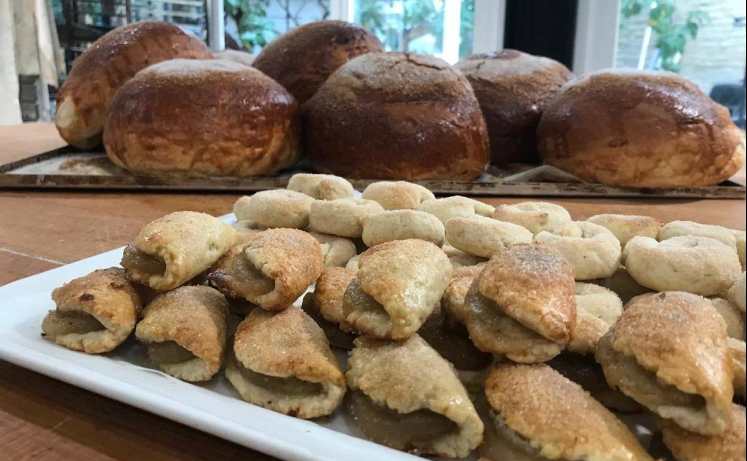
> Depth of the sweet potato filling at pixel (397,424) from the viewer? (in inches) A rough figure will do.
15 in
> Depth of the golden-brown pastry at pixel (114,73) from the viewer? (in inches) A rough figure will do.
36 in
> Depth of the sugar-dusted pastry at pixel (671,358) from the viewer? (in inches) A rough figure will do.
15 in
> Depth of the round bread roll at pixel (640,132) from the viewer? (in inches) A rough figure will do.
31 in
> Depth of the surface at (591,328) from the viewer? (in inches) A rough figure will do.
16 in
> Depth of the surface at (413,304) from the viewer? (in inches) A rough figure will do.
16 in
